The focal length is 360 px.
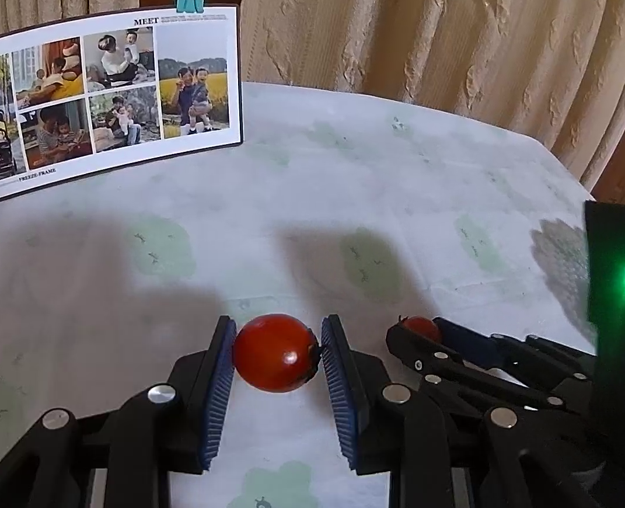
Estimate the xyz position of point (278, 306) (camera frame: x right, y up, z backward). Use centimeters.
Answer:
(-2.1, -3.3, -22.5)

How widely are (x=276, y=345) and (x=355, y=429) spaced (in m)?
0.043

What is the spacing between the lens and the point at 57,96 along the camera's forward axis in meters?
0.220

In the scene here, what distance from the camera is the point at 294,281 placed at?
0.241 m

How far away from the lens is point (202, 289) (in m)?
0.219

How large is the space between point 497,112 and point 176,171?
0.843 metres

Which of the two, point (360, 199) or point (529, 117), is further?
point (529, 117)

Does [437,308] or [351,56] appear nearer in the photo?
[437,308]

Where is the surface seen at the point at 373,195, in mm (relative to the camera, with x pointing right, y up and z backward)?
(57, 54, -331)

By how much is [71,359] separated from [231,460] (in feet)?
0.344

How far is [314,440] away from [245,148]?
10.85 inches

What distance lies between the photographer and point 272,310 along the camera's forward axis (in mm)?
221

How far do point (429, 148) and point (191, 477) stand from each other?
0.431 m

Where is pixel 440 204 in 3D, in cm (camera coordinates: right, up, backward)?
(13.0, 4.8, -34.5)

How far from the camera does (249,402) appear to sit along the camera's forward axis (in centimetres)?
17.7

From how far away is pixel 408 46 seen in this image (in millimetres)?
577

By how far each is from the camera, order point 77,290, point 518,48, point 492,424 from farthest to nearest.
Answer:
point 518,48 > point 77,290 > point 492,424

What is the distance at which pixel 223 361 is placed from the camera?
0.098 metres

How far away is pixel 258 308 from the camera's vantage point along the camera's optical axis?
22.0cm

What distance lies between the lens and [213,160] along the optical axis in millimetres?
319

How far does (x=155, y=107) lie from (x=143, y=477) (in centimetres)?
30.6

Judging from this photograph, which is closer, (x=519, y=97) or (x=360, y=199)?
(x=360, y=199)

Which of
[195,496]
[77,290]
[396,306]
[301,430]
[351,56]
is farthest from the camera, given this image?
[351,56]
